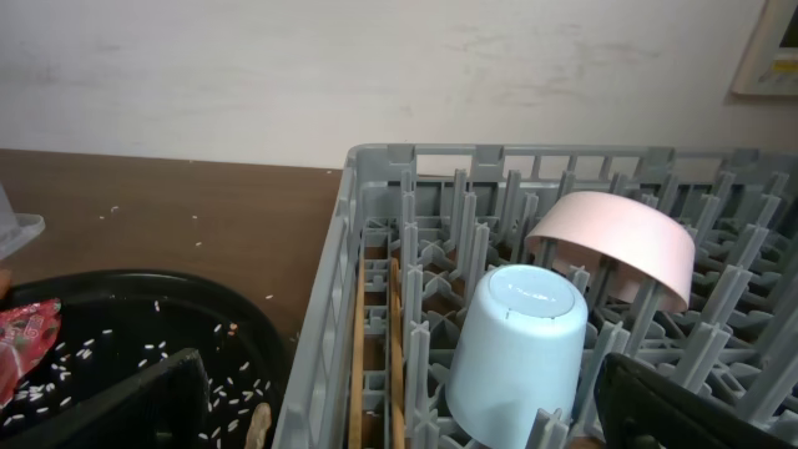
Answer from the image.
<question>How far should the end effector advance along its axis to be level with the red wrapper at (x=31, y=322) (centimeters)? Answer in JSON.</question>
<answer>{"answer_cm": 19.1}</answer>
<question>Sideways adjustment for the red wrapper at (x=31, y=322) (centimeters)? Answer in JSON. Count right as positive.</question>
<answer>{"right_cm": -29.9}</answer>
